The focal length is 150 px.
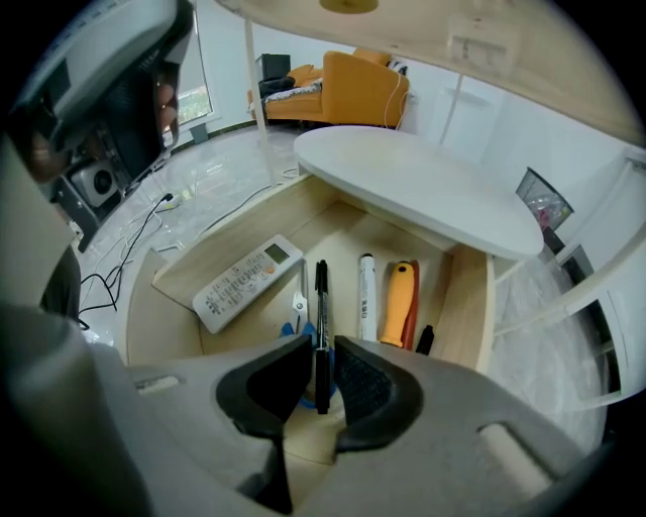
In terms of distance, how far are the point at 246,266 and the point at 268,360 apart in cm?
12.4

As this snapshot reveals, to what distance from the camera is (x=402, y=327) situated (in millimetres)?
135

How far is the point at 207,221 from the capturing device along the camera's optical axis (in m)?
0.401

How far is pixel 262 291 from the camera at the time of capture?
0.513 ft

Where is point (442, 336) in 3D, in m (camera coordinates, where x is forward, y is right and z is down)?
(0.123, 0.121, 0.080)

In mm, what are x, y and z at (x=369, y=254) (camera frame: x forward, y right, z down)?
(190, 58, -5)

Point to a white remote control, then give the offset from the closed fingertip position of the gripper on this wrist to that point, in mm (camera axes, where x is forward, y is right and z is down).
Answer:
(247,283), offset (47, -76, -27)

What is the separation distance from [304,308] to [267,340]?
0.051 m

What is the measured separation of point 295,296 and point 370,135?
339 mm

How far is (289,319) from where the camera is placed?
0.505 feet

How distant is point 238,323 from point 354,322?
126mm

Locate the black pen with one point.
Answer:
[320, 302]

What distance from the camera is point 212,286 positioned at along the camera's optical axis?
14.2cm

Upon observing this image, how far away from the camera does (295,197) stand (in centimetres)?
19.0

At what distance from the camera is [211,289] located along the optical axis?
0.140 metres

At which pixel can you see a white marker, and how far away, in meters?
[366,296], 0.157 meters

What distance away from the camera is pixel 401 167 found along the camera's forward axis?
0.150m

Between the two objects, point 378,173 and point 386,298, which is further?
point 386,298

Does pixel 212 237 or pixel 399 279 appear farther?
pixel 399 279

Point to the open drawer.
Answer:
[469, 294]

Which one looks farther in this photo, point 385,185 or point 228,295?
point 228,295
